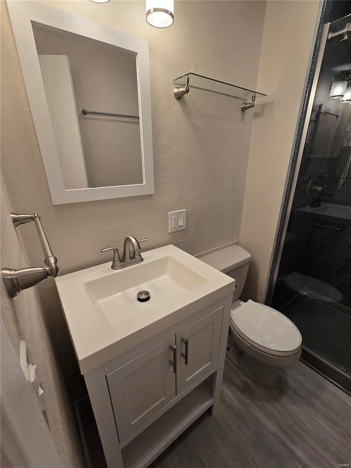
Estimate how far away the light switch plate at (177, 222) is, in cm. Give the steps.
Edge pixels: (177, 210), (177, 231)
Real span ≈ 13.1 cm
Span in pixels = 231 - 210 = 21 px
Focal length ≈ 210 px
Distance = focal length · real span / span in pixels = 210 · 13.1 / 21 = 131.0 cm
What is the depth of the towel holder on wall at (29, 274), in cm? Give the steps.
Edge pixels: (12, 213), (12, 298)
Real span ≈ 15.5 cm
Span in pixels = 298 - 213 = 85 px
Distance = focal length · real span / span in pixels = 210 · 15.5 / 85 = 38.3 cm
